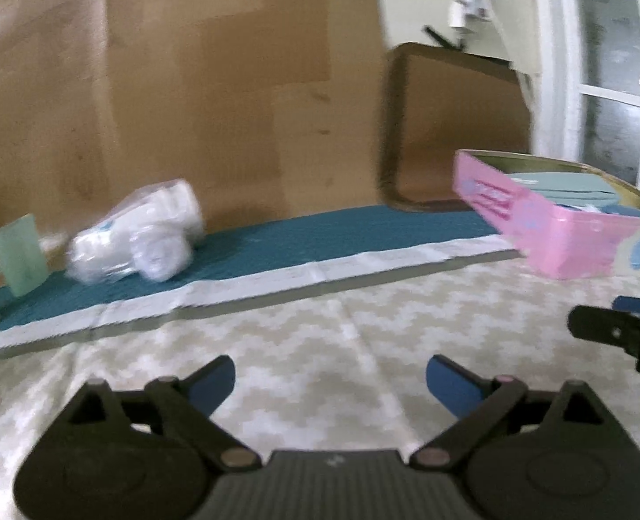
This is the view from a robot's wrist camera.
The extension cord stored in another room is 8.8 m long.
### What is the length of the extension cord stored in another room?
The extension cord is 8.8 m long.

### Depth reading at point (x=143, y=336)? Tell me briefly.
Point (x=143, y=336) has a depth from the camera of 0.224 m.

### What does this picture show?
A black gripper faces a patterned cloth and a teal strip of fabric, with a clear plastic bag of white items on the left, a pink container on the right and brown cardboard behind.

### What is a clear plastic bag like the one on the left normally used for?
Holding or packaging items

### Find how much deeper point (x=155, y=67) is than point (x=603, y=254) in this image. Answer in a sentence.
Point (x=155, y=67) is more remote from the camera than point (x=603, y=254) by 0.129 m.

### How far off is point (x=245, y=423) from the pink tin box at (x=566, y=240)? Answer in a sentence.
A string stretched from the pink tin box at (x=566, y=240) to point (x=245, y=423) would measure 0.289 m.

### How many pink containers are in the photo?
One

